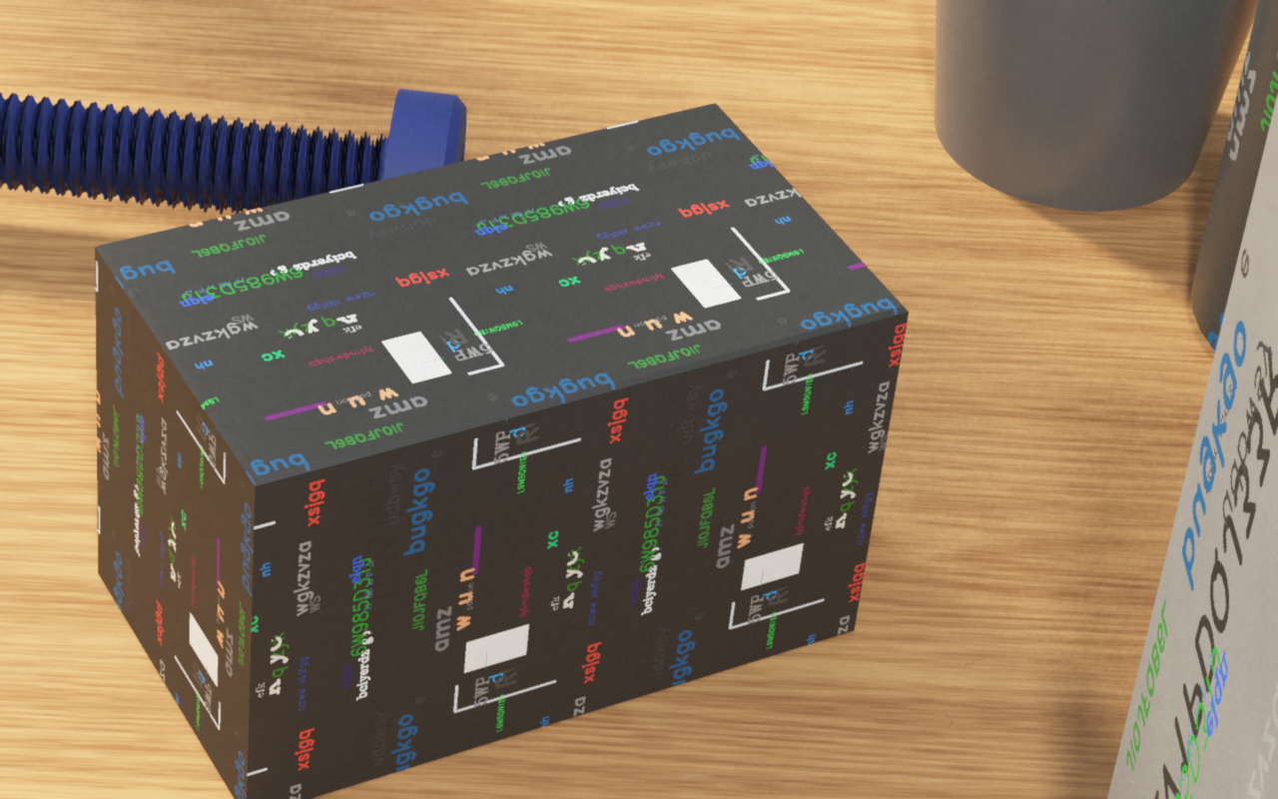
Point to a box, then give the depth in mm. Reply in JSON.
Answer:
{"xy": [485, 446], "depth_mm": 563}

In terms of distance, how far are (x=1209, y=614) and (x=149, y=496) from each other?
0.198m

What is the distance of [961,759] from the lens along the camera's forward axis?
24.26 inches

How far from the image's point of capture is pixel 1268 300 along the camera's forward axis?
453 mm

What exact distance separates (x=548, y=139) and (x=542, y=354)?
0.608ft

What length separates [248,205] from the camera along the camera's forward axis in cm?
69.9

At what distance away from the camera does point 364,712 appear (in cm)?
58.7

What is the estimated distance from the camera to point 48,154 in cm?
69.5

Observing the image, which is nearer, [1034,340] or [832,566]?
[832,566]

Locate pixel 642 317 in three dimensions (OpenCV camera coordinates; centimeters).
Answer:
(0.1, -1.4, 58.4)

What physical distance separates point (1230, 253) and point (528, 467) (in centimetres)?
18.6

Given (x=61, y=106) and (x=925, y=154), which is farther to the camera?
(x=925, y=154)

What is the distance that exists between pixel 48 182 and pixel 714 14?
172 mm

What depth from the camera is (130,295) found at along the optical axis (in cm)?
57.8

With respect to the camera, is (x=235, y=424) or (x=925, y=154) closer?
(x=235, y=424)

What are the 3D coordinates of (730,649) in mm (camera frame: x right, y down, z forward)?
(16, 44, 625)

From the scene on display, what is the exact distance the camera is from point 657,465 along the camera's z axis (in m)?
0.586

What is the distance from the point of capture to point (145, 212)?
28.36 inches
